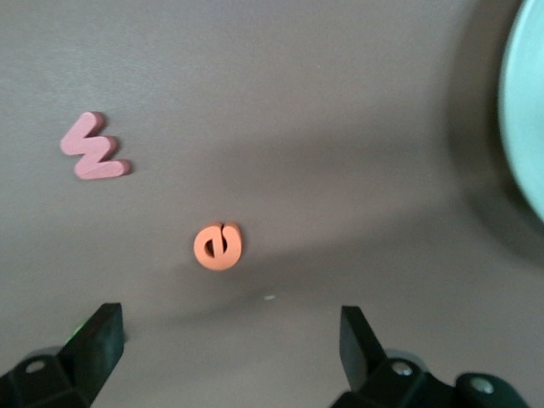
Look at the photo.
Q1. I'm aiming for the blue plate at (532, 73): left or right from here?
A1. Right

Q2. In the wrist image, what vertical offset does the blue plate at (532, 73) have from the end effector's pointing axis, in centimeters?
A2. Up: 10.9 cm

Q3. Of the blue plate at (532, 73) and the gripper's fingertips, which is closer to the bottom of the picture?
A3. The gripper's fingertips

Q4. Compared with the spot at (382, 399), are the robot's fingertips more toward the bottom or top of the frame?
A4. Top

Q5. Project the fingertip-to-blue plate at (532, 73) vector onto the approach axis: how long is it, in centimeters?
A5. 2.5 cm

